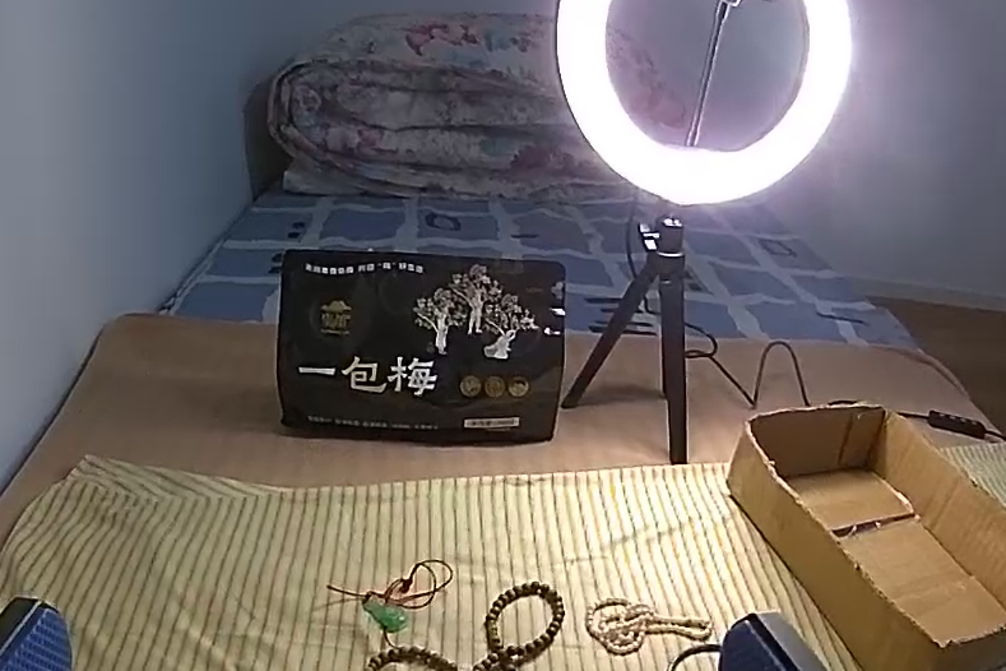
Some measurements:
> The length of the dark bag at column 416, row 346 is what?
Around 23.7 cm
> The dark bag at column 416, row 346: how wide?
Around 15.2 cm
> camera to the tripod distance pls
Around 61.0 cm
